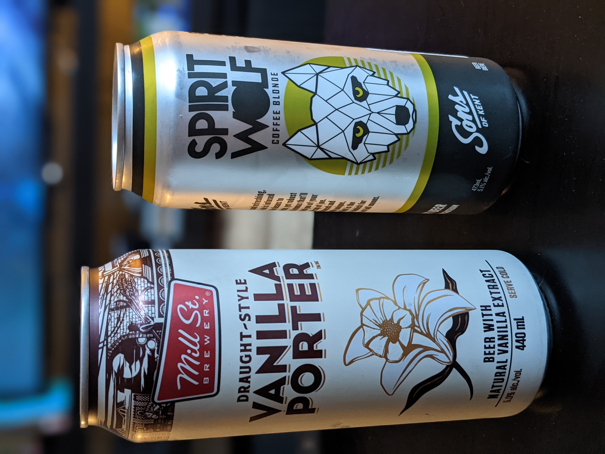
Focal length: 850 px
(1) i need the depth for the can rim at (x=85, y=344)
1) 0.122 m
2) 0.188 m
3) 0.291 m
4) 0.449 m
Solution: 3
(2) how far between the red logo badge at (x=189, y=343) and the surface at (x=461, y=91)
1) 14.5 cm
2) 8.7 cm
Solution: 1
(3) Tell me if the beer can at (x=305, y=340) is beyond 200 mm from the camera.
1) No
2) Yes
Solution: 2
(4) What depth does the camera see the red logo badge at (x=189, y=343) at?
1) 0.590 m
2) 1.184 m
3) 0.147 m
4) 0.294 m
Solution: 4
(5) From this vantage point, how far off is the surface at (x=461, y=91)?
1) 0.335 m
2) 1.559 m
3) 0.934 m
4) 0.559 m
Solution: 1
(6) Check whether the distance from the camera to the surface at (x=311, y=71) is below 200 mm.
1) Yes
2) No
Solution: 2
